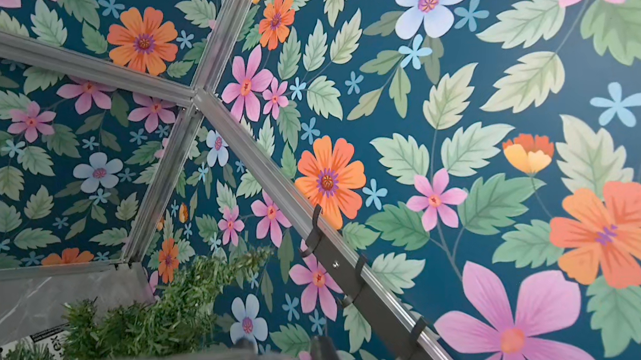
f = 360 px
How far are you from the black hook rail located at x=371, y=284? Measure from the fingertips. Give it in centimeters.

Around 33.6 cm.

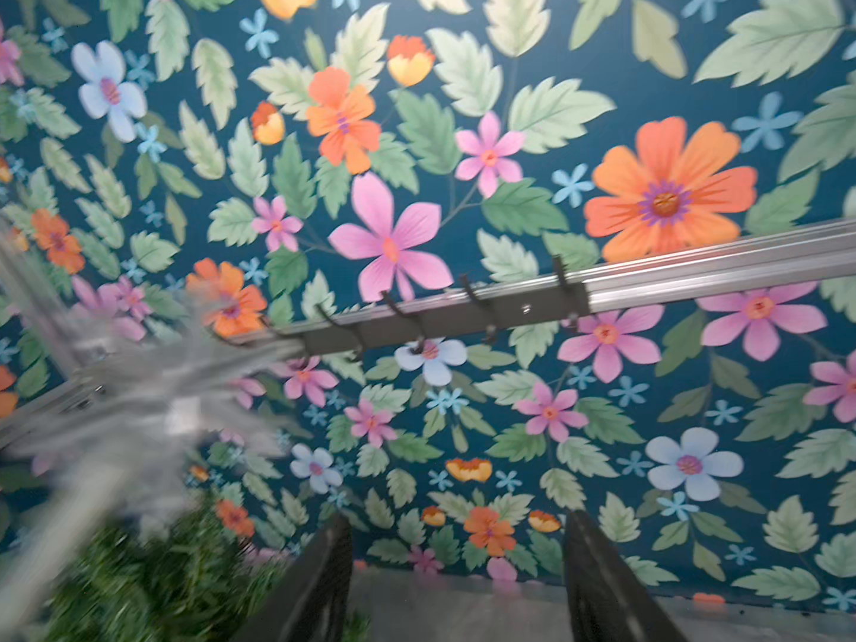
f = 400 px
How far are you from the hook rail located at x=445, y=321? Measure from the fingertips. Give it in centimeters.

Around 29.1 cm.

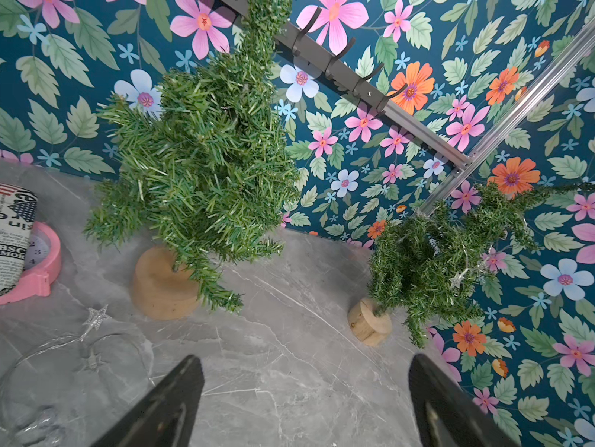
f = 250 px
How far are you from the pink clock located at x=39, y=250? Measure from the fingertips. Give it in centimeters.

Around 42.9 cm.

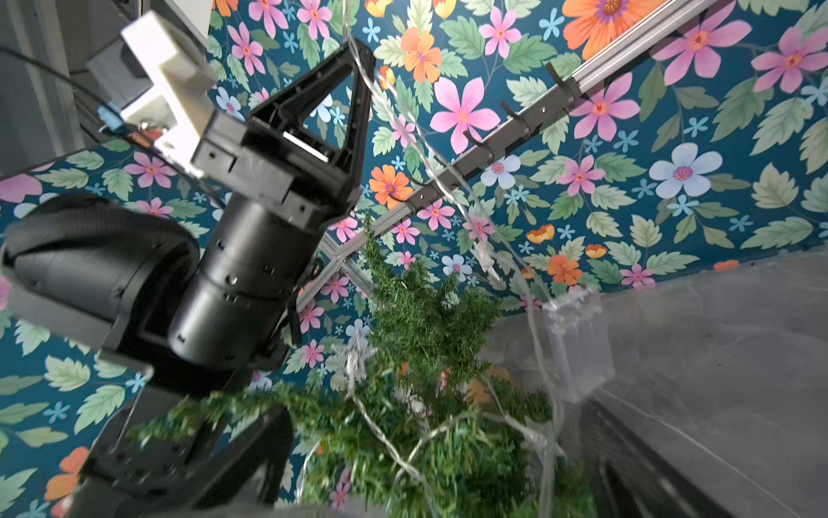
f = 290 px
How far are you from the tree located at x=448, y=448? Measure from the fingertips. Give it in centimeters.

Around 11.9 cm.

